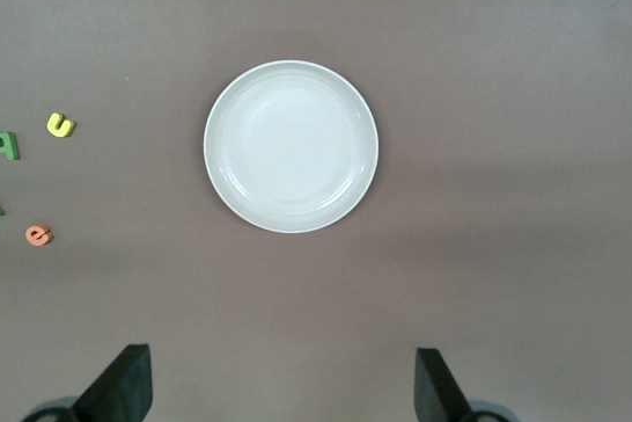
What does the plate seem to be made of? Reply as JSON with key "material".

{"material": "ceramic"}

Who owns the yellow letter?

Can't tell from the photo

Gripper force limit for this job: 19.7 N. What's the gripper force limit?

The gripper force limit is 19.7 N.

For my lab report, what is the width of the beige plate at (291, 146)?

roughly 7.8 inches

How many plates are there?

Just one

